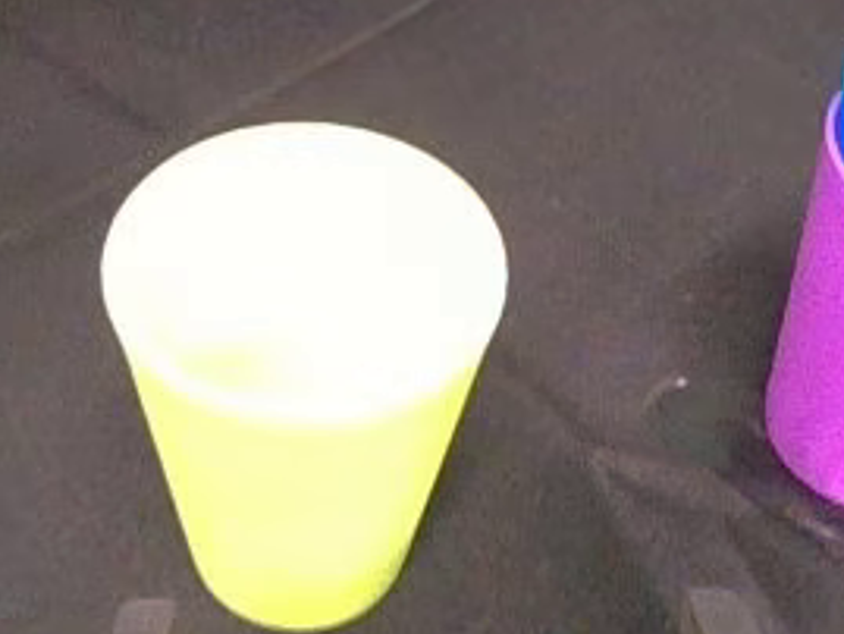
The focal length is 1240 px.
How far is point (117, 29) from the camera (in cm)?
37.4
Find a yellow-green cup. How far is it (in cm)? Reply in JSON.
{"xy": [299, 271], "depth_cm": 22.9}
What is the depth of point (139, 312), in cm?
19.4
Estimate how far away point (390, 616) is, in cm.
24.2
